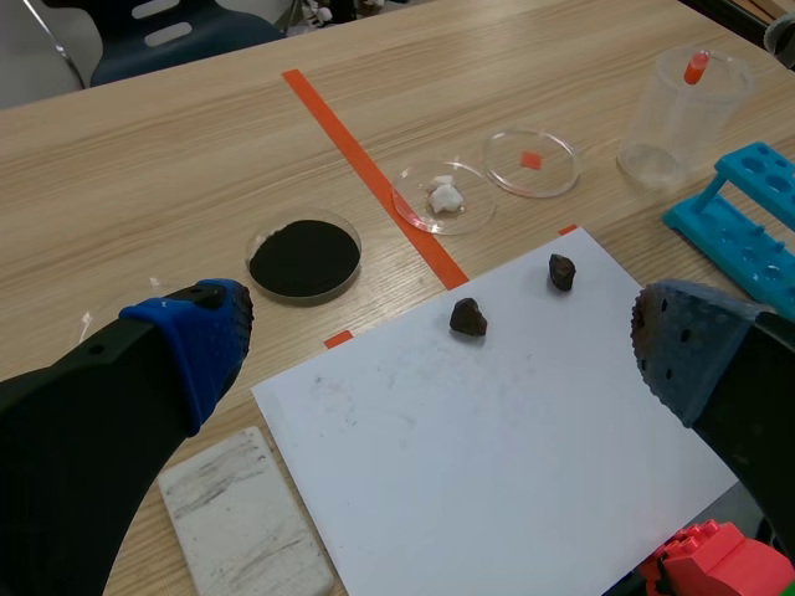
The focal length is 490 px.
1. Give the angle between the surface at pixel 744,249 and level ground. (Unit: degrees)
3
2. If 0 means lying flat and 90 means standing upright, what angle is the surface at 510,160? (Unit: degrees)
0
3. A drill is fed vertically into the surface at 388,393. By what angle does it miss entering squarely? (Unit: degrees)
1
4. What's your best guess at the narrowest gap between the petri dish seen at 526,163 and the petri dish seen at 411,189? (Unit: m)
0.01
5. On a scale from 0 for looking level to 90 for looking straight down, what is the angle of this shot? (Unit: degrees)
55
